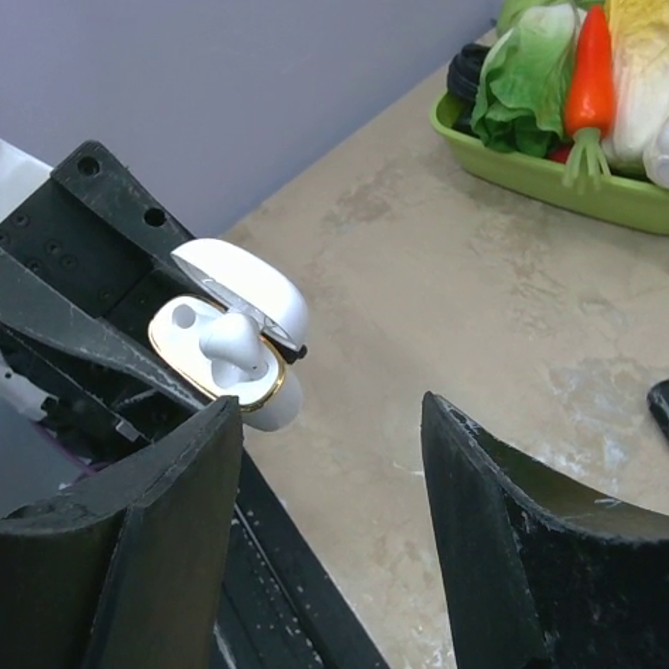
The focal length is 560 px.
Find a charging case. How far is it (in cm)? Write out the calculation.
Position in the image: (236, 281)
Edge pixels: (197, 387), (277, 272)
Span in the image = sqrt((277 - 197)**2 + (387 - 272)**2) = 140 px
True span ~ 4.1 cm
Depth = focal length * true span / span in the image = 560 * 4.1 / 140 = 16.4 cm
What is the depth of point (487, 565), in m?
0.08
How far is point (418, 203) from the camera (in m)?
0.69
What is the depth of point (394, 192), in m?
0.71
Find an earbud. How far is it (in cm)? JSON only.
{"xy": [230, 340], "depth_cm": 14.9}
